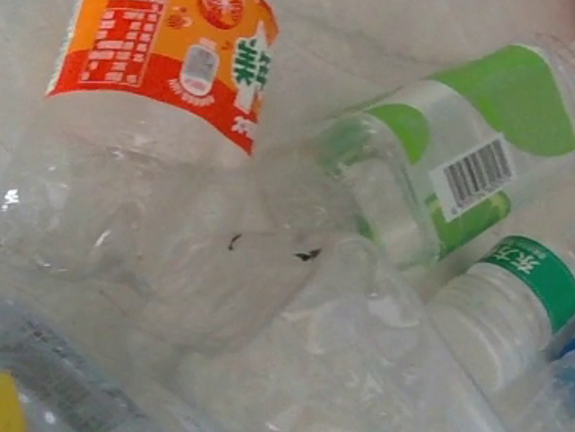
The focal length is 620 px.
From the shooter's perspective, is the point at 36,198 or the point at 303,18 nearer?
the point at 36,198

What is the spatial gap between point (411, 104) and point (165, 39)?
0.079 metres

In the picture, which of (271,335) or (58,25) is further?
(58,25)

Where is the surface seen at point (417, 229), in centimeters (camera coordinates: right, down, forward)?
(3.9, 0.4, 18.3)

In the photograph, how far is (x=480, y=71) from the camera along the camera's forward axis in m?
0.203

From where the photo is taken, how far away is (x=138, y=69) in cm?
15.1

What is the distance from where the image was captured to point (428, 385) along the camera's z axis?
0.150 m

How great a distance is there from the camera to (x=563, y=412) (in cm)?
28.0

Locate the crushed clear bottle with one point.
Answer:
[348,390]

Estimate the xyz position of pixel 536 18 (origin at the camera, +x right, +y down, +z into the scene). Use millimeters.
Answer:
(121, -96, 286)

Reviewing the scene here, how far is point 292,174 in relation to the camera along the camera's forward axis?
0.751 feet

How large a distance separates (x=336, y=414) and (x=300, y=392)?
0.010m

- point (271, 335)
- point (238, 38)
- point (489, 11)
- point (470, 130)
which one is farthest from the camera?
point (489, 11)

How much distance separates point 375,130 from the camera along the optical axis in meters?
0.181

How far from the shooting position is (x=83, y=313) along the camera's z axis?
197mm

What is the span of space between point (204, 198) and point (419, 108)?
0.072 m

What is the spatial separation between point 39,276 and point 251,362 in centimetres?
8.8

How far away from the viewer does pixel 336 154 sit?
18.2 cm
